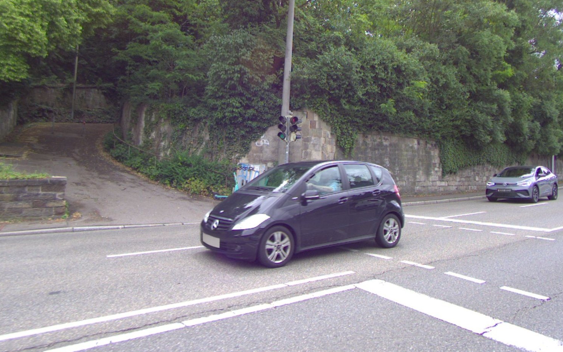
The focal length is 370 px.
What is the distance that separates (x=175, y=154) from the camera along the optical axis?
49.3 feet

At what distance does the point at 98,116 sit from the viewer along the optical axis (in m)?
30.3

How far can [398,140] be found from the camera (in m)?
18.7

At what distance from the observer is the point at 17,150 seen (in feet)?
47.2

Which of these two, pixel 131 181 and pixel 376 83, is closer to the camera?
pixel 131 181

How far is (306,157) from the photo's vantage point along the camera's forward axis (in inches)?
592

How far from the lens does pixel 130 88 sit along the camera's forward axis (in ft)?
63.0

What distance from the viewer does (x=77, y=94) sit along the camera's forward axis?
3004 centimetres

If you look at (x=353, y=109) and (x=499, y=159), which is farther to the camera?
(x=499, y=159)

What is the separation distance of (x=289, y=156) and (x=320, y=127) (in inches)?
69.4

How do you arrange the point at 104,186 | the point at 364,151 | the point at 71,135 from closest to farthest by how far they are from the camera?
the point at 104,186 < the point at 364,151 < the point at 71,135

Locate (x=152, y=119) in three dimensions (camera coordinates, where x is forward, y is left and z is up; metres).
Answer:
(16.68, 5.92, 2.50)

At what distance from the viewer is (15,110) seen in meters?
24.9

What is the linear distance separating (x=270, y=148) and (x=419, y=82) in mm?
6971

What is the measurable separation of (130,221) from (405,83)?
12.4 m

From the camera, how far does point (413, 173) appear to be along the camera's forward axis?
1932cm

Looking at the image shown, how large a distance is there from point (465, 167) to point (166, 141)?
1733 cm

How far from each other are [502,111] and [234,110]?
17566 millimetres

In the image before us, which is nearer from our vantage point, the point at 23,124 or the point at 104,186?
the point at 104,186

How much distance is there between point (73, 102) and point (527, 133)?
34759 mm

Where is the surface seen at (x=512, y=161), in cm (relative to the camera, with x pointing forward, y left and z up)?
(2836, -1673, 107)

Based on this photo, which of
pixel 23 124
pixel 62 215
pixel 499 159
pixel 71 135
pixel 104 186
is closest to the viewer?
pixel 62 215

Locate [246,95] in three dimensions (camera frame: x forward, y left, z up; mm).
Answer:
(14919, 1433, 3101)
